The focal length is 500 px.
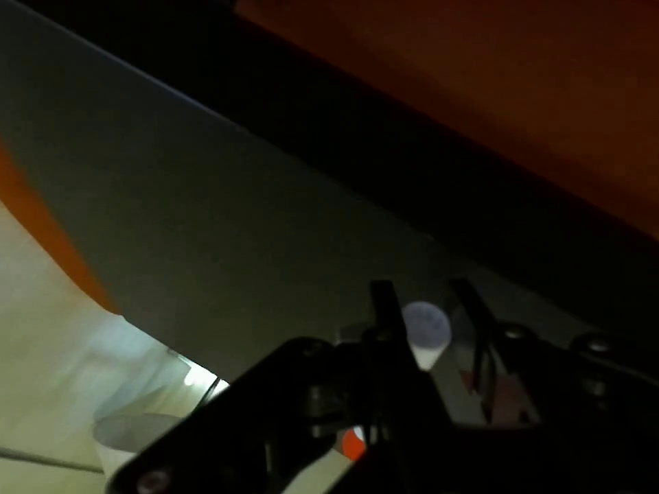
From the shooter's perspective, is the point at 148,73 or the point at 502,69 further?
the point at 502,69

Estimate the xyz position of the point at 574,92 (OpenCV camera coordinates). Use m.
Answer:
(0.194, -0.123, 0.401)

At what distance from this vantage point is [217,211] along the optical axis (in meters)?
0.254

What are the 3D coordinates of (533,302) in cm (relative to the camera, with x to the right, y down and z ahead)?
(7.1, 1.9, 17.5)

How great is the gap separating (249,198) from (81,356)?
2.836 ft

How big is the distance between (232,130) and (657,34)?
0.419 m

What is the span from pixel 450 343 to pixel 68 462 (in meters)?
1.191

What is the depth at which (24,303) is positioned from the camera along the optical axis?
76.2 centimetres

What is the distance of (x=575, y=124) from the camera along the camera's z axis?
0.390 m

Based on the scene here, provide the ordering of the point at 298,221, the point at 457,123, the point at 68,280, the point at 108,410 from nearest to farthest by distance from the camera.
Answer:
1. the point at 298,221
2. the point at 457,123
3. the point at 68,280
4. the point at 108,410

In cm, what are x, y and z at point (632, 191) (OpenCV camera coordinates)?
(22.8, -4.2, 37.8)

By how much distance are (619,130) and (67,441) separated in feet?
3.686

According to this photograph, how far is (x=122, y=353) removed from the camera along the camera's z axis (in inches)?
41.48

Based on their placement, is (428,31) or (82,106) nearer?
(82,106)

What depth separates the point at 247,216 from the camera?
0.241 m

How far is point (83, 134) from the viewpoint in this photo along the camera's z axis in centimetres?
26.6

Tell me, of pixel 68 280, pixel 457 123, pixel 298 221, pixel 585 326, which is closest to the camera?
pixel 585 326

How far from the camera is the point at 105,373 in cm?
103.7

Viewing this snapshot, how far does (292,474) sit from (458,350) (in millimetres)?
68

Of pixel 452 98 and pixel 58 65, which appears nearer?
pixel 58 65

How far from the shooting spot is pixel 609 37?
42.7 cm

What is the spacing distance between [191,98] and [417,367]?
0.448 ft

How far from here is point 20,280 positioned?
0.732 meters
